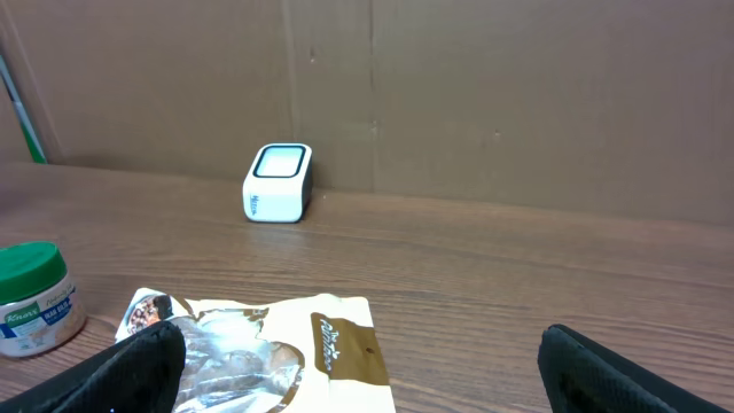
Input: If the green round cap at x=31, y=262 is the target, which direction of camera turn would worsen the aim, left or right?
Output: right
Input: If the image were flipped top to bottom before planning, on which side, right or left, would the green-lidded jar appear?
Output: left
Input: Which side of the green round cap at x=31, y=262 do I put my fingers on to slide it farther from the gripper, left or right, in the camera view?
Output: right
